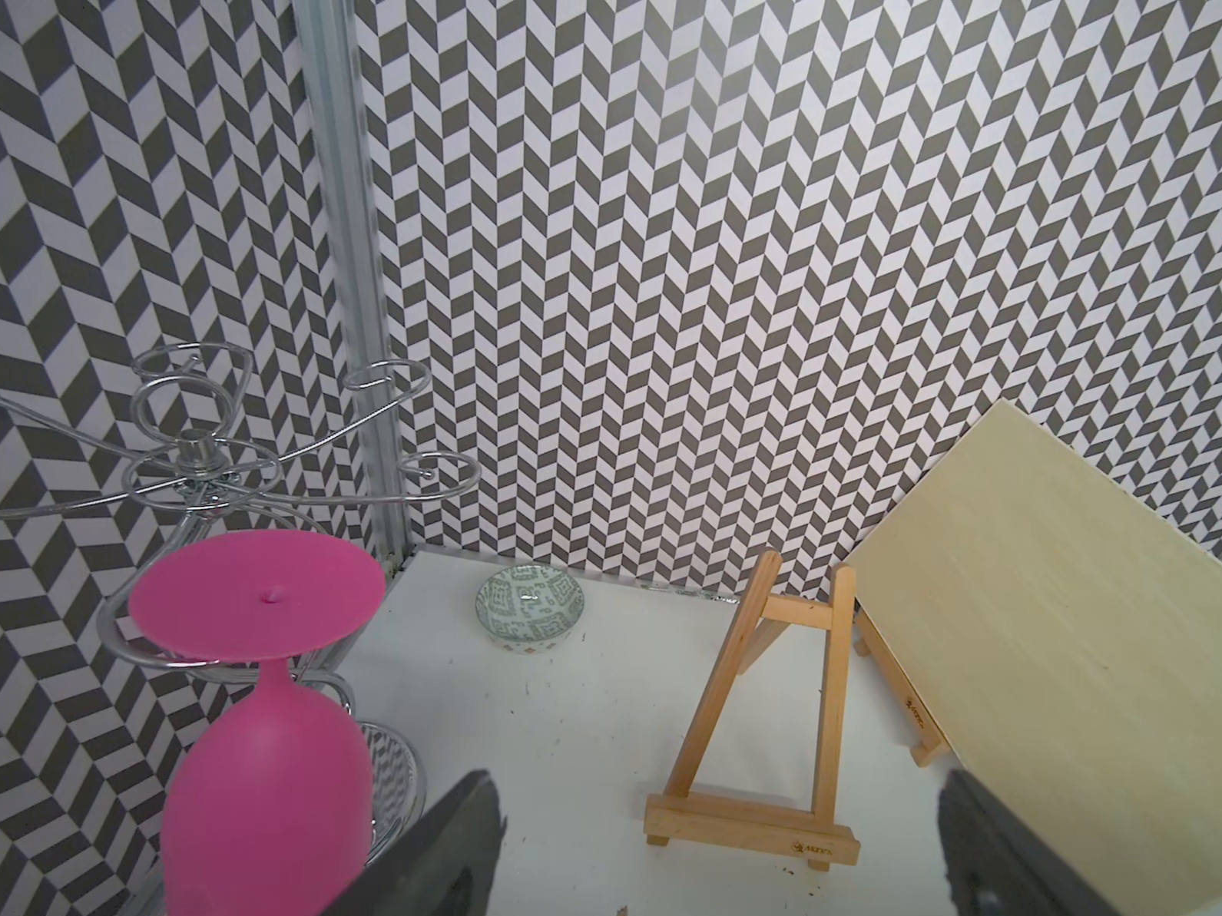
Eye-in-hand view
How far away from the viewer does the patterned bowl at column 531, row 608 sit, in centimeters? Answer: 64.7 centimeters
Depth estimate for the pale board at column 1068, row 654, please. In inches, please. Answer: 19.0 inches
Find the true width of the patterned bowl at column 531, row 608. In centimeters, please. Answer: 12.3 centimeters
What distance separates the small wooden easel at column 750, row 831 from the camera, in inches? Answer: 17.6 inches
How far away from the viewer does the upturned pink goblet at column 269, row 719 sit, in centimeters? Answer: 23.8 centimeters
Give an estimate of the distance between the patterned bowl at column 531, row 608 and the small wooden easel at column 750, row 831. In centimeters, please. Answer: 34.0 centimeters
